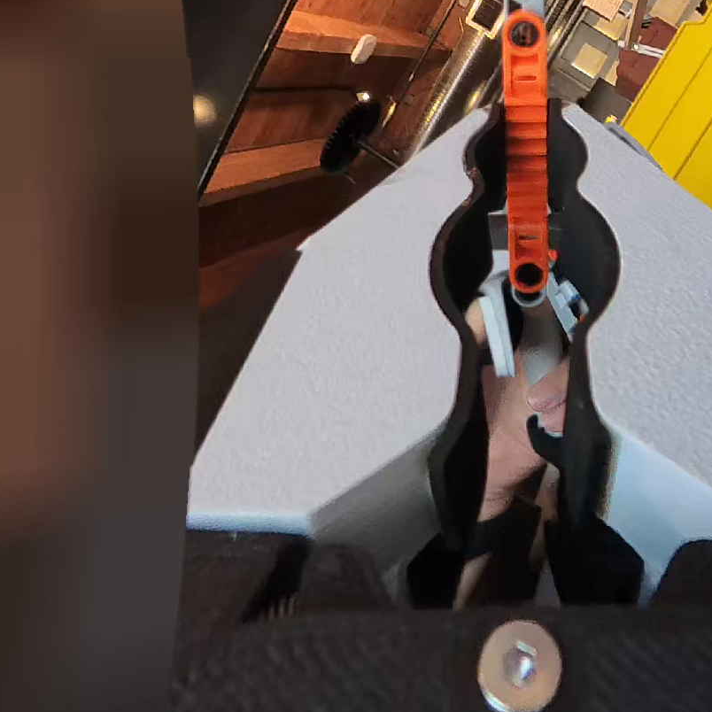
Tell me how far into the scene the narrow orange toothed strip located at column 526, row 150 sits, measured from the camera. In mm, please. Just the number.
122
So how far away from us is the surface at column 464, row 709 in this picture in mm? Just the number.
55
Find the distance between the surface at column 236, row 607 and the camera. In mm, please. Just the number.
69
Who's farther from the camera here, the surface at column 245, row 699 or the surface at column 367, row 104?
surface at column 367, row 104
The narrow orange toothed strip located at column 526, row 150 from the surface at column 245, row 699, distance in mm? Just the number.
94
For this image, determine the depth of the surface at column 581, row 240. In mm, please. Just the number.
96
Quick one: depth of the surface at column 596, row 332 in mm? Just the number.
80
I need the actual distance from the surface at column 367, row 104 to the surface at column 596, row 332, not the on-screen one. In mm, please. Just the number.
3198
